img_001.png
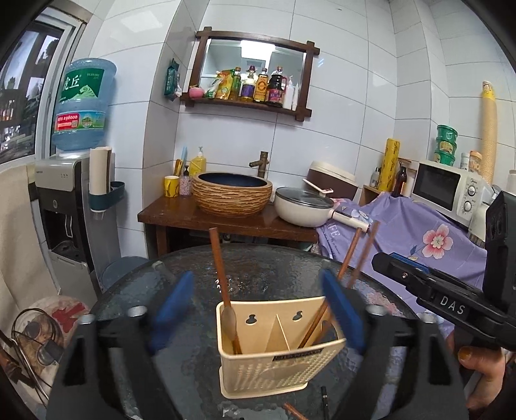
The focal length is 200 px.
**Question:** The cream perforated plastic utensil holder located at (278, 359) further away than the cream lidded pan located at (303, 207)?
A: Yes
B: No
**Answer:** B

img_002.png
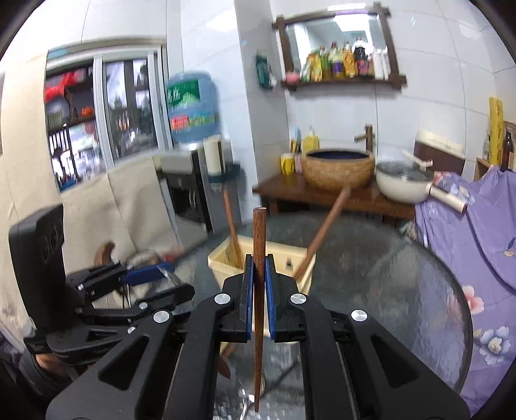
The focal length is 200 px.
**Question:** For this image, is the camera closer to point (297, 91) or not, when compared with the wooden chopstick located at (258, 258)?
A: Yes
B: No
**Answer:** B

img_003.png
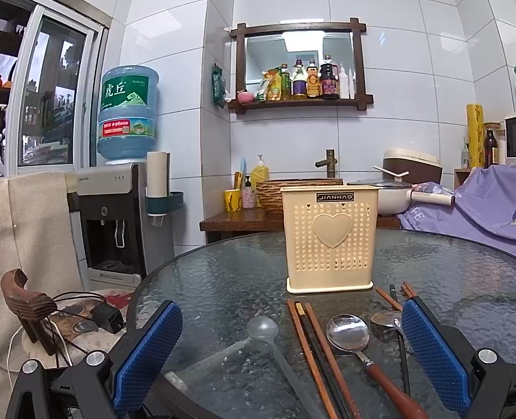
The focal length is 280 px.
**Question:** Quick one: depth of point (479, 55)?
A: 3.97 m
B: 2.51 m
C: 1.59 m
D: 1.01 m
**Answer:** D

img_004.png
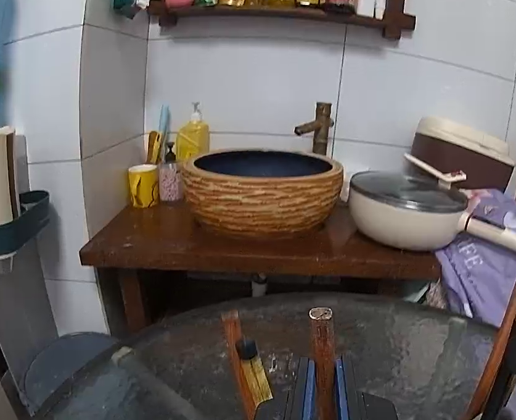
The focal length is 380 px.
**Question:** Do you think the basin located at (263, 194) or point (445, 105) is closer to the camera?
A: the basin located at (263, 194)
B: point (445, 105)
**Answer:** A

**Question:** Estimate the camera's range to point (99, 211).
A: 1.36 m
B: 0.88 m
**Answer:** B

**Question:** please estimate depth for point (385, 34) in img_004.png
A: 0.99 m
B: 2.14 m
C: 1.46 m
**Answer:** A

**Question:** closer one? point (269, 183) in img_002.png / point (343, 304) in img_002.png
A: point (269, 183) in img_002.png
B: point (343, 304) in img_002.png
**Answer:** B

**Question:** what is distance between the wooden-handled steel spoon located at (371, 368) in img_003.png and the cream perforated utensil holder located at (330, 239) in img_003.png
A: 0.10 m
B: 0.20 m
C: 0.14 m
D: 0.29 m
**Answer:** B

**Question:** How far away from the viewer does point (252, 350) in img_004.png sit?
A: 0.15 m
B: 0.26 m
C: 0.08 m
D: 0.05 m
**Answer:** A

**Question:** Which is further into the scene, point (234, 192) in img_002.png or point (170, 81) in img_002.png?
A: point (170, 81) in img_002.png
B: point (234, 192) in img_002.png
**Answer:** B

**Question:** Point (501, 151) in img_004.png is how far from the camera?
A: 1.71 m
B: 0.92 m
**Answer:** B

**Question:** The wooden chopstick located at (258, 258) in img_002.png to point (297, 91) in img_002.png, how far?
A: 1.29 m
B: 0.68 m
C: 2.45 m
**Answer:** A

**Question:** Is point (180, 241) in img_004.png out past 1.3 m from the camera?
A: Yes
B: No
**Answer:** B

